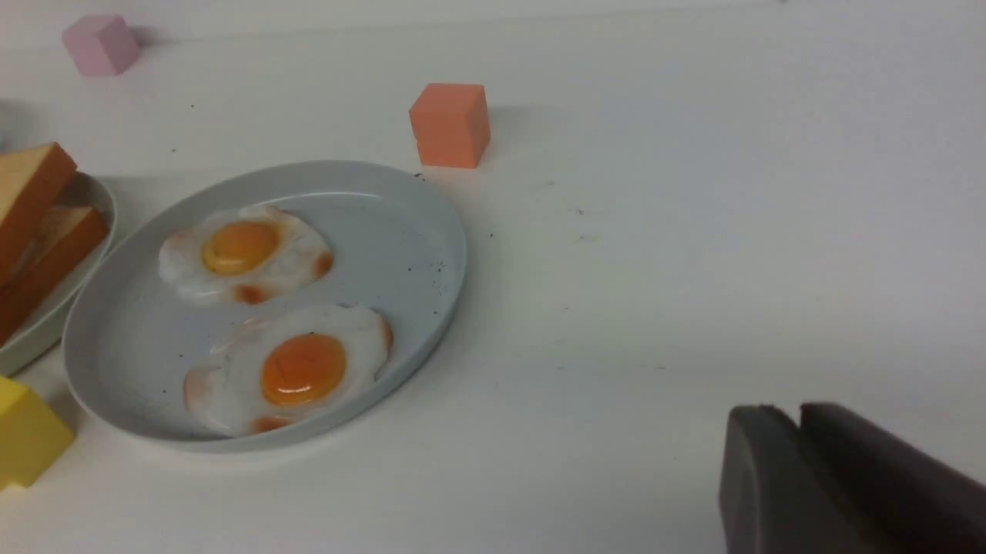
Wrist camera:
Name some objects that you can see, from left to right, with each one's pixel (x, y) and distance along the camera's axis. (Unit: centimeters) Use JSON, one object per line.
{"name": "bread slice", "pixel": [31, 180], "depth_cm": 36.1}
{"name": "yellow block", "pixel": [32, 436], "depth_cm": 28.3}
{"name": "gray plate", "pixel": [44, 327], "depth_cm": 32.8}
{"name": "bread slice", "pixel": [65, 237], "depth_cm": 37.6}
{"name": "pink block", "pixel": [102, 45], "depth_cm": 53.9}
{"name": "fried egg", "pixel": [249, 255], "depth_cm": 36.2}
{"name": "fried egg", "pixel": [269, 375], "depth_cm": 30.0}
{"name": "gray plate", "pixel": [399, 247], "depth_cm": 36.5}
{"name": "orange block", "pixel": [450, 122], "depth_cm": 39.3}

